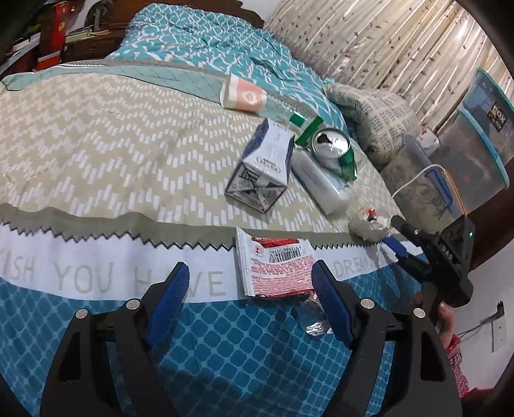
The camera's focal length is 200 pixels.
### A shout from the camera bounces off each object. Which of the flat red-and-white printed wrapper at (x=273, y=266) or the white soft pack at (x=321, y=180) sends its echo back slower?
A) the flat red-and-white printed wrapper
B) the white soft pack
B

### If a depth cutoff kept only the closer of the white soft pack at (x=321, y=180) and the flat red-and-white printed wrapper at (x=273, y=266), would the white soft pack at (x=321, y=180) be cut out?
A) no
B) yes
B

